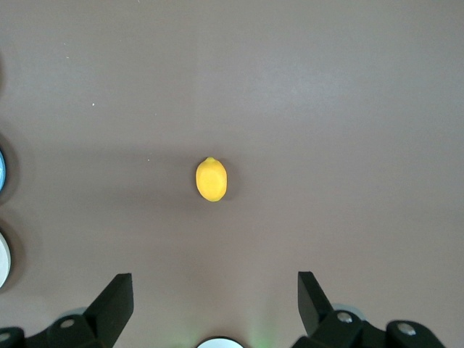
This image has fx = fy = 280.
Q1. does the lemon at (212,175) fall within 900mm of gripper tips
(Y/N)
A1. Y

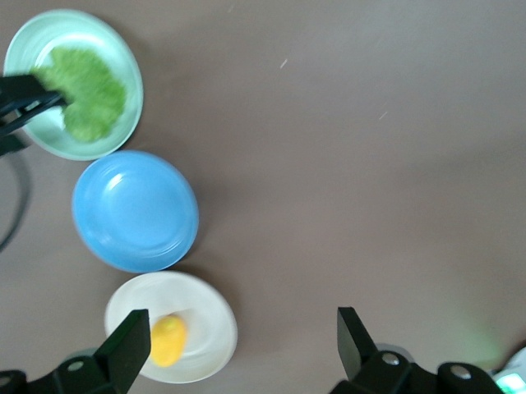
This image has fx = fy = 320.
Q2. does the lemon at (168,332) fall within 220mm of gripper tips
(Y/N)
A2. N

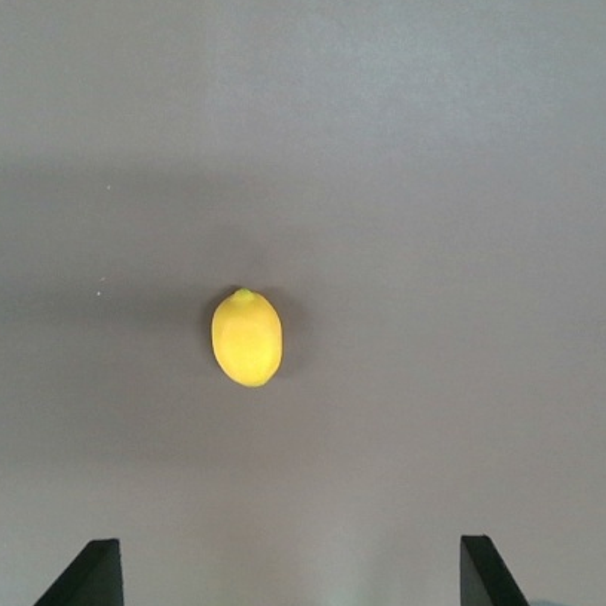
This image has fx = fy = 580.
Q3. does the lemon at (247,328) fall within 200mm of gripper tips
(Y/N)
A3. N

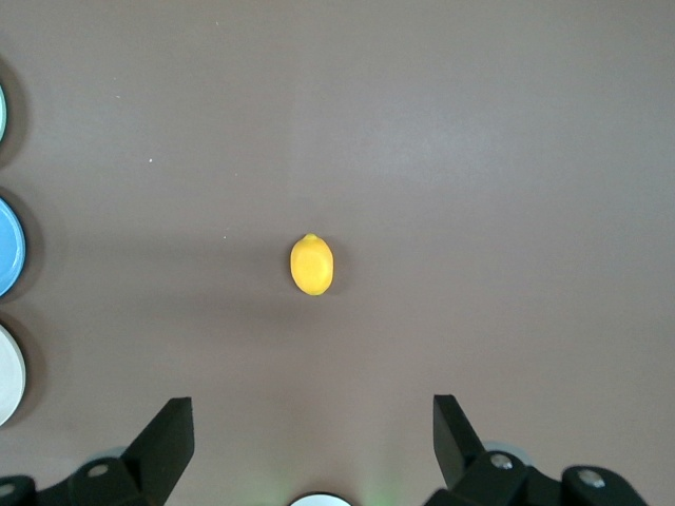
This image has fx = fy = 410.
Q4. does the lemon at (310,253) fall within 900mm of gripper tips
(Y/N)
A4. Y

